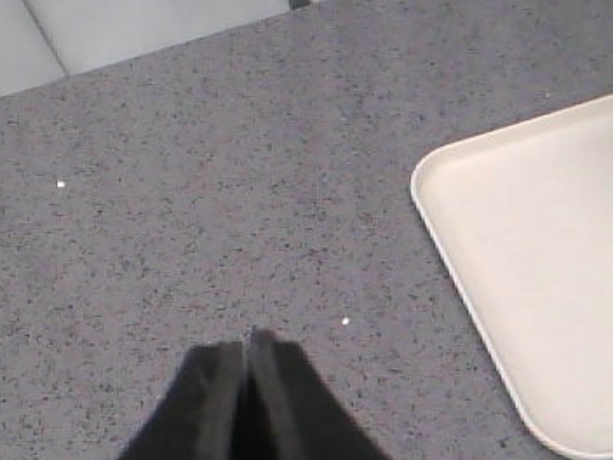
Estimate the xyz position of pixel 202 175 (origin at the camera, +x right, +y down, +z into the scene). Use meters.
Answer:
(-0.072, -0.038, 0.587)

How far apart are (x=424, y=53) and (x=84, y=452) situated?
36.5cm

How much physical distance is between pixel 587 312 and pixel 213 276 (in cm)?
21.7

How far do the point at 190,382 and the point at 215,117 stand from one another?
53.2 cm

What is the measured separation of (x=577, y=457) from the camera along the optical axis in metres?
0.425

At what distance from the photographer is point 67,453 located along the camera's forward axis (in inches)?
18.45

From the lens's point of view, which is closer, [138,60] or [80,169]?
[80,169]

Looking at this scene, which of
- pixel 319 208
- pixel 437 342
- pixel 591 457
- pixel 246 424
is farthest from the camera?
pixel 319 208

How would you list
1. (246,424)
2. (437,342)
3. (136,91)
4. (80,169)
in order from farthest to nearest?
1. (136,91)
2. (80,169)
3. (437,342)
4. (246,424)

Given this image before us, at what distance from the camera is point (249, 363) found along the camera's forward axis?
11.0 centimetres

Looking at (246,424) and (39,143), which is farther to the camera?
(39,143)

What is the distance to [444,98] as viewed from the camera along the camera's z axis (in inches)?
23.55

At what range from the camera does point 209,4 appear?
66.8 cm

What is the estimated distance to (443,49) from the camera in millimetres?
629

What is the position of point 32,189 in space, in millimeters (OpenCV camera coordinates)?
(-198, -29, 603)

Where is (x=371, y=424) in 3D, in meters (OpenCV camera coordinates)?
(0.034, 0.102, 0.457)

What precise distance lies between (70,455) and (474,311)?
9.29 inches

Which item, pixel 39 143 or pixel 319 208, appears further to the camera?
pixel 39 143

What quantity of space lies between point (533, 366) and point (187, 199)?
24.7 centimetres

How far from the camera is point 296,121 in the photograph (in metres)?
0.606

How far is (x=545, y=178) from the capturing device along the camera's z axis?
0.537 meters

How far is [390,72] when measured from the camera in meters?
0.624

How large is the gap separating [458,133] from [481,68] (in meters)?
0.065
